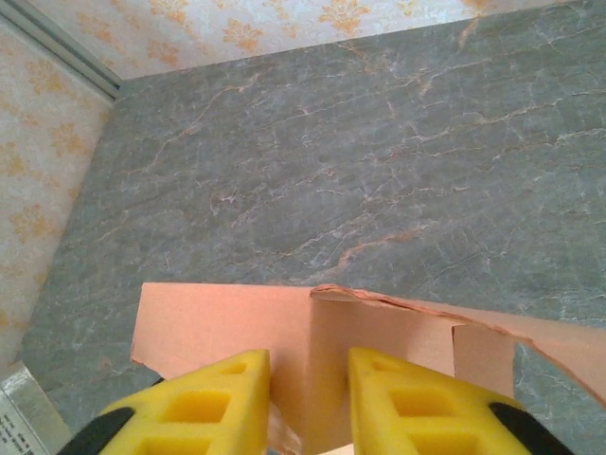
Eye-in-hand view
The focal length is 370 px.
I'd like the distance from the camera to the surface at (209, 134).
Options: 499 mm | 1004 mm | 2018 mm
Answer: 499 mm
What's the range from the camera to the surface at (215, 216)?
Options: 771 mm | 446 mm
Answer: 446 mm
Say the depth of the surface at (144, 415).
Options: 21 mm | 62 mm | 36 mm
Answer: 62 mm
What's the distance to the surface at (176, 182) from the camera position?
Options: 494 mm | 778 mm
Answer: 494 mm
